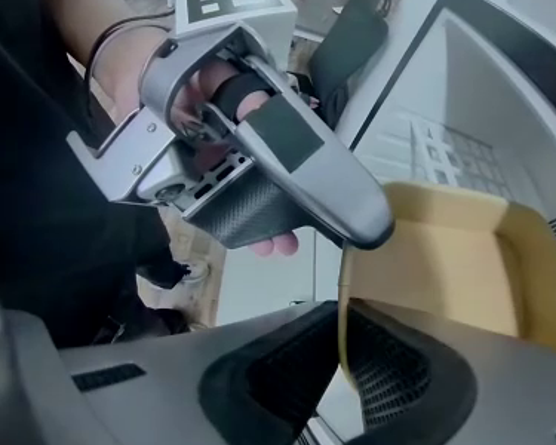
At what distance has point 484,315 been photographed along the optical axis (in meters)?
0.104

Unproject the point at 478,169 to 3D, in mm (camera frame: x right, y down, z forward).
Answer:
(233, -58, 190)

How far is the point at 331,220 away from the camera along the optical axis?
115mm

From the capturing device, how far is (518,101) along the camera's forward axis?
138 mm

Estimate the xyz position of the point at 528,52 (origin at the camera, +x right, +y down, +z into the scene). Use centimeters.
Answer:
(11.8, -8.4, 4.5)

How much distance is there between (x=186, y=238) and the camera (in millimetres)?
1244

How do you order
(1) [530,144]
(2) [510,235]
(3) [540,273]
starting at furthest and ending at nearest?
(1) [530,144], (2) [510,235], (3) [540,273]

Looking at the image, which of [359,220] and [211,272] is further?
[211,272]

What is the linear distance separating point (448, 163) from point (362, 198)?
159mm

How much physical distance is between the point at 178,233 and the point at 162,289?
0.298 metres

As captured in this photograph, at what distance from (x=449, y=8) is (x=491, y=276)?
0.730ft

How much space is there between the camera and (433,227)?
0.130 meters

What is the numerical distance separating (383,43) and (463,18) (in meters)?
0.870

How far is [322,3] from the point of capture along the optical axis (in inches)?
48.19

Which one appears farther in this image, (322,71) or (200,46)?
(322,71)

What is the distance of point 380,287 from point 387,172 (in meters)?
0.242

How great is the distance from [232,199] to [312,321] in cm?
9.5

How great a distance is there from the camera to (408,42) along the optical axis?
53.7 cm

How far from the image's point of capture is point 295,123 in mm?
110

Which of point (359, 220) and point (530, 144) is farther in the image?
point (530, 144)

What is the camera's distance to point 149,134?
0.133m

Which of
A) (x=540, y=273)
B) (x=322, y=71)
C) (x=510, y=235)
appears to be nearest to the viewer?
(x=540, y=273)

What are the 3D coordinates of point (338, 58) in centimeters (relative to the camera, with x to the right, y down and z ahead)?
(24.6, -77.6, 86.8)
